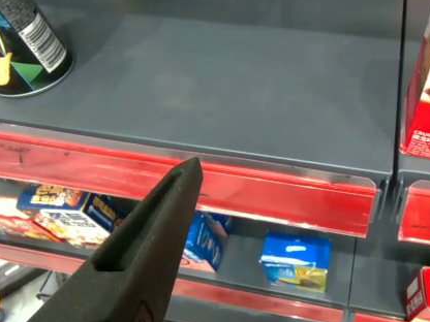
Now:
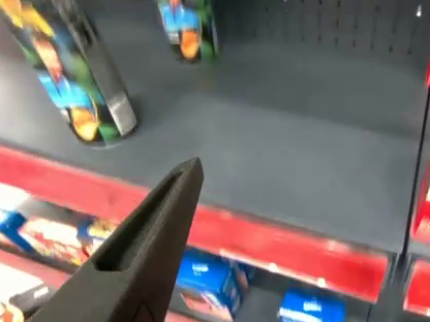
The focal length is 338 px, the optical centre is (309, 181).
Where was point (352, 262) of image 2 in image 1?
[333, 194]
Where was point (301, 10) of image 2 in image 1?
out of view
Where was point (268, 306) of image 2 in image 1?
[248, 251]
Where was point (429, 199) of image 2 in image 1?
[424, 98]
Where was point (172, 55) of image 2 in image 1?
out of view
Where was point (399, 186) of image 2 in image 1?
[381, 96]
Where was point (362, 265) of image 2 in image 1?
[345, 196]
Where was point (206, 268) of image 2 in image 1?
hidden
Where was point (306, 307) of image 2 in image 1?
[289, 249]
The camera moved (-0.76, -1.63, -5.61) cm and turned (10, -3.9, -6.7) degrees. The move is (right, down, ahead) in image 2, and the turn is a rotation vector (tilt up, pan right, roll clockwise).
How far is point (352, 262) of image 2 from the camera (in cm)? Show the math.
In image 1: (333, 194)
Lens distortion: small
Without the rotation = (333, 194) rotated by (-10, 3.9, 6.7) degrees = (352, 258)
Shift in y = 258 - 262 = -4 px, too small to triangulate
Depth ~ 26.7 cm
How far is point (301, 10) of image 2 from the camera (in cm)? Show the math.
In image 1: out of view, so can't triangulate
Depth ~ 46.4 cm
